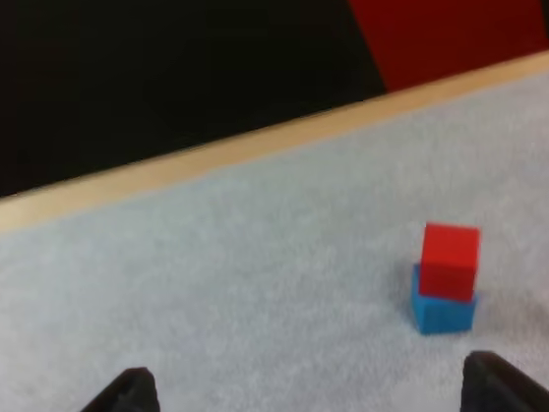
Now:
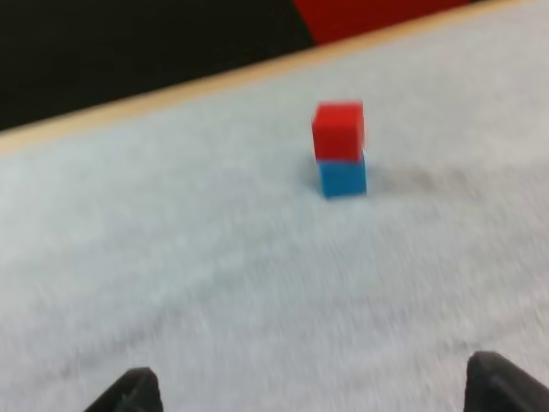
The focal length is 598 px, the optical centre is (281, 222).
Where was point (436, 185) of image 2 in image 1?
out of view
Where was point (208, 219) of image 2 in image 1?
[281, 348]
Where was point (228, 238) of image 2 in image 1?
[308, 381]
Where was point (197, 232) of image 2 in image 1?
[270, 366]
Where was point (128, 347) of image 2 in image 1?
out of view
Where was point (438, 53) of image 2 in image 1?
[541, 121]
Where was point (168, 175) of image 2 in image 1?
[231, 273]
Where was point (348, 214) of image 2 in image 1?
[452, 360]
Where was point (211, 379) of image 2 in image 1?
out of view
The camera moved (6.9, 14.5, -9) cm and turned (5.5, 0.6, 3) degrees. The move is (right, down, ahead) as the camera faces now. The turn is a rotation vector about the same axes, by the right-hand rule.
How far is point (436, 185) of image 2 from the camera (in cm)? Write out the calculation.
In image 1: out of view, so can't triangulate
Depth ≈ 54.1 cm
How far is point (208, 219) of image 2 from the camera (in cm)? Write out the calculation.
In image 1: (281, 348)
Lens distortion: small
With the camera's turn undone = (281, 348) rotated by (-5.5, -0.6, -3) degrees = (283, 409)
Shift in y = 409 - 219 = 190 px
Pixels from centre = 409 - 222 = 187 px
Depth = (focal length · move down - pixels from centre · move ahead) / shift = (598 · 14.5 - 187 · (-9)) / 190 = (8671 - (-1683)) / 190 = 10354 / 190 = 54.5 cm
